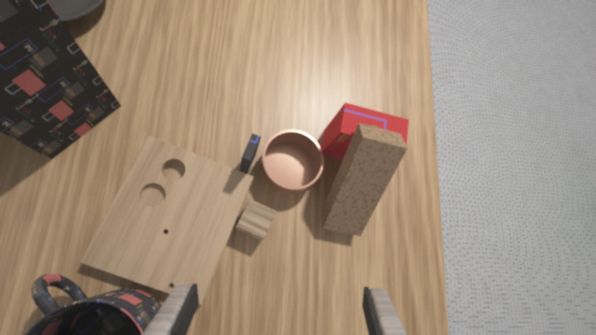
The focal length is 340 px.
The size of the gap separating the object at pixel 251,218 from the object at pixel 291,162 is 2.5 centimeters.
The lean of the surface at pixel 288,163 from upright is 90 degrees.
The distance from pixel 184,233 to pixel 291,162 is 13.9 centimeters.
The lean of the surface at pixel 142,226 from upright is 90 degrees.
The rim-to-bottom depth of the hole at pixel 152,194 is 0.8 centimeters.
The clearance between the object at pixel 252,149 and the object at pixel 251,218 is 3.1 centimeters.
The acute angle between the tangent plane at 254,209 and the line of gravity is 90 degrees.
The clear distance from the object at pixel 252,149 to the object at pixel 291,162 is 0.7 centimeters.
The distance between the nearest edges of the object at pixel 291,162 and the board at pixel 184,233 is 1.1 centimeters.
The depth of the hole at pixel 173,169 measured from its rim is 1.4 centimeters.
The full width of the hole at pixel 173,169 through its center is 2.4 centimeters.
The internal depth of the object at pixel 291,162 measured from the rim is 3.2 centimeters.
